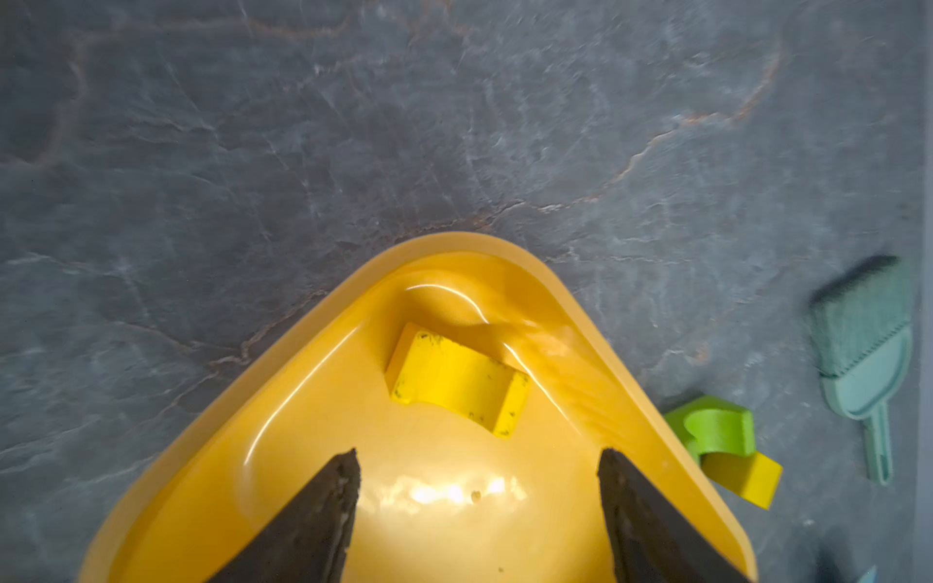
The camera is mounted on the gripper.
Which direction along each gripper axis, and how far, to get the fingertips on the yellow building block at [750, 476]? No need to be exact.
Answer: 18 cm right / 11 cm down / 7 cm forward.
